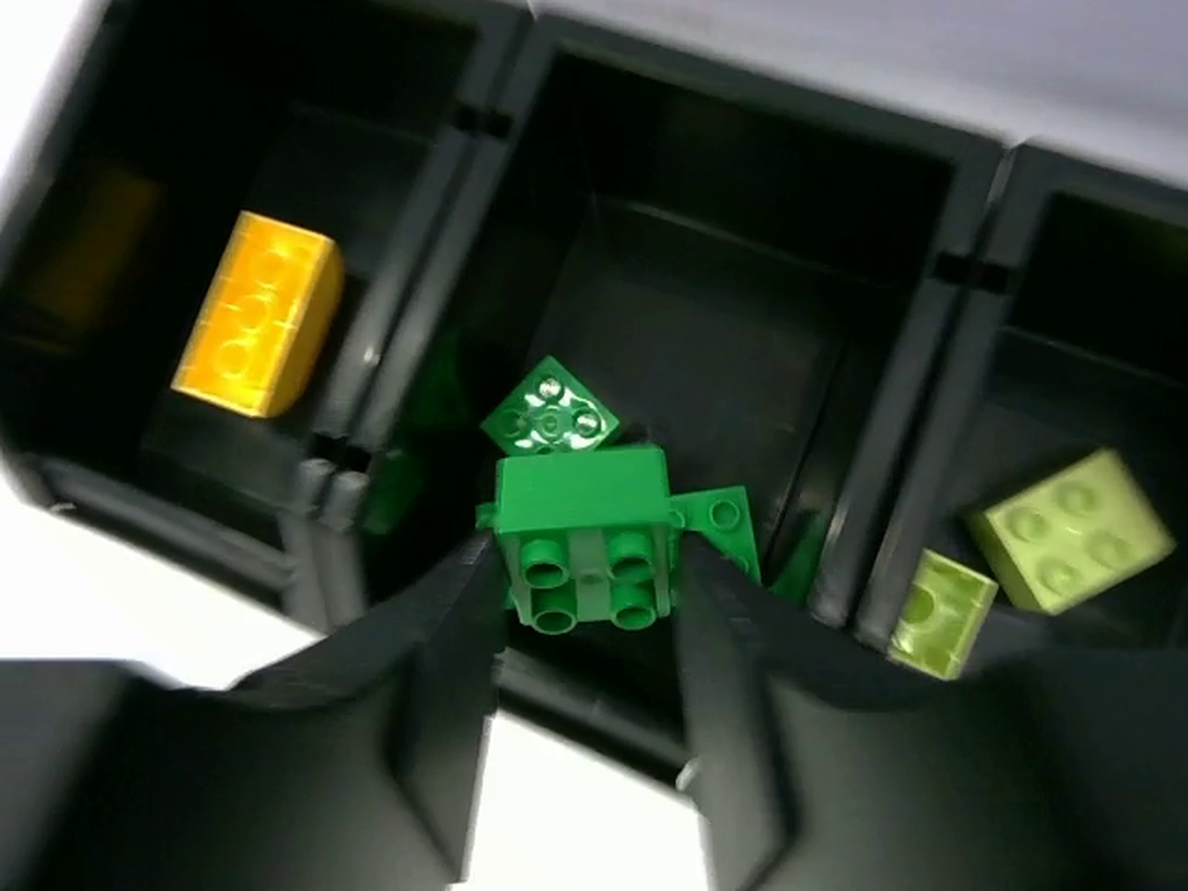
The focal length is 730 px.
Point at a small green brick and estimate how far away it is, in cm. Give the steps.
Location: (1083, 529)
Edge pixels: (998, 574), (1144, 498)
Size in pixels = sqrt((1144 - 998)^2 + (574 - 498)^2) = 165 px
True size ≈ 4.6 cm
Distance from the camera = focal length * true size / size in pixels = 730 * 4.6 / 165 = 20.4 cm
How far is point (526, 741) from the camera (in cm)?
23.5
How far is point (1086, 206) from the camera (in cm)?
16.2
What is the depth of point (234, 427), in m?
0.255
